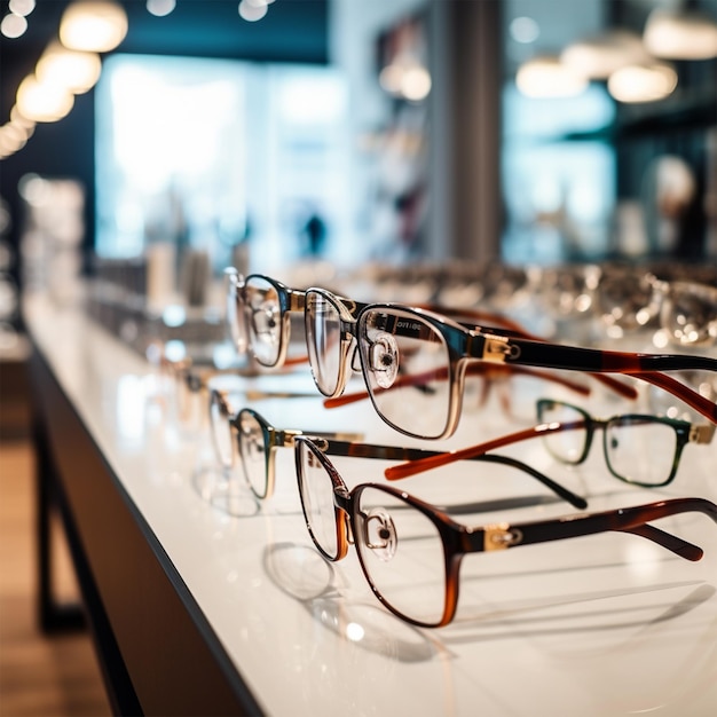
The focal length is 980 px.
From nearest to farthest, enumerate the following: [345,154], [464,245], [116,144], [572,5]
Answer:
[572,5] < [464,245] < [345,154] < [116,144]

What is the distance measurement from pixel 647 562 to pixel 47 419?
4.54ft

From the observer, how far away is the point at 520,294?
1508 mm

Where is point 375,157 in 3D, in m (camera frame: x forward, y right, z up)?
(6.18, 0.10, 1.27)

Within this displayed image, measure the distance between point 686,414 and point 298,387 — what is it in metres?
0.43

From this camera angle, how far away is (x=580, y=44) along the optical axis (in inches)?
139

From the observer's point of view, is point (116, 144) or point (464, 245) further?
point (116, 144)

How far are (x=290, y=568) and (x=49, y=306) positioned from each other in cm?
322

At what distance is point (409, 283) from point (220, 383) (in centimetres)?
109

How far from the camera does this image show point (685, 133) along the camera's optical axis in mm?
3236

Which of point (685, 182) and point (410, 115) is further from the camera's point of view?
point (410, 115)

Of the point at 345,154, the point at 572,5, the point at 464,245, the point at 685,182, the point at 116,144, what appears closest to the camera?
the point at 685,182

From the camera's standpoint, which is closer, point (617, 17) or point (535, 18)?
point (617, 17)

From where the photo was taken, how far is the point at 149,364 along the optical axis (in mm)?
1411

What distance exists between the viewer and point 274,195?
10086 millimetres

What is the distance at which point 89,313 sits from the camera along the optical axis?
2.74m

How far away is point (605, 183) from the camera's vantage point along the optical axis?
148 inches

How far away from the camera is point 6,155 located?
8.62 meters

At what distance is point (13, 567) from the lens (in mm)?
2896

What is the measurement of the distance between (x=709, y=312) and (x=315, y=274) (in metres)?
2.11

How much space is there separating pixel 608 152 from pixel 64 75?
2045mm

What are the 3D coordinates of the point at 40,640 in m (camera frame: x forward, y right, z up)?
(2.29, -0.74, -0.66)

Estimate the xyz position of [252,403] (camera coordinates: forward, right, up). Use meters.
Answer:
(0.86, -0.09, -0.04)
